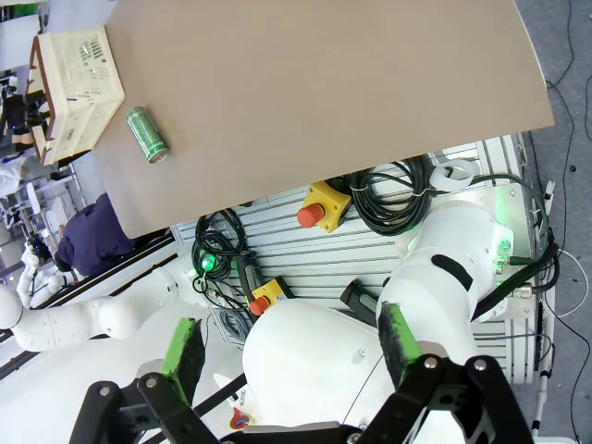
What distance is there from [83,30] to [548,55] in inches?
58.64

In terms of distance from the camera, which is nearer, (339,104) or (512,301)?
(339,104)

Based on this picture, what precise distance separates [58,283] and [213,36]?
414.6cm

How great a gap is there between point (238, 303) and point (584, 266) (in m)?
1.364

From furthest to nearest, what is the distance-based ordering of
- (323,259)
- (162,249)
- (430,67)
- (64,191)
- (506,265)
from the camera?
(64,191) > (162,249) > (323,259) > (506,265) > (430,67)

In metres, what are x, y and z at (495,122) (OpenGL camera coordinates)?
(0.217, 0.115, -0.310)

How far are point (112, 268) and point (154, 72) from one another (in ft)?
8.104

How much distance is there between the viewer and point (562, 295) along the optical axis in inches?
42.79

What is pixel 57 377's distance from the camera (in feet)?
3.748

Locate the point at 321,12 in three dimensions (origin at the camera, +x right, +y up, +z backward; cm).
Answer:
(3.2, 28.0, -37.4)

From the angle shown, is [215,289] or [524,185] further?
[215,289]

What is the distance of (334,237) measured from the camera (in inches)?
27.38

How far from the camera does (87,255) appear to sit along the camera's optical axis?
2459 millimetres

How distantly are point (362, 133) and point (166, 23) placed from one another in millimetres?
467

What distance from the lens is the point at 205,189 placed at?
675 millimetres

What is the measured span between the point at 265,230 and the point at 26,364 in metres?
1.326

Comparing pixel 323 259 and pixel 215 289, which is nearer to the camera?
pixel 323 259

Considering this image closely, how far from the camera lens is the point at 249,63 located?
0.478 metres

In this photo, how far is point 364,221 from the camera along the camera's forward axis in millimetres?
583

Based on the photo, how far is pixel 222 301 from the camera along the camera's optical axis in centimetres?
100.7

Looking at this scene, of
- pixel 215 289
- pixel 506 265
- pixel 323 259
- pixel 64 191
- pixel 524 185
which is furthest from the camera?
pixel 64 191

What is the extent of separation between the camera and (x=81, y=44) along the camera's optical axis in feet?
2.104

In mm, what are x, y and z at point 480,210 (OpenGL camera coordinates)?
(286, 28, -470)
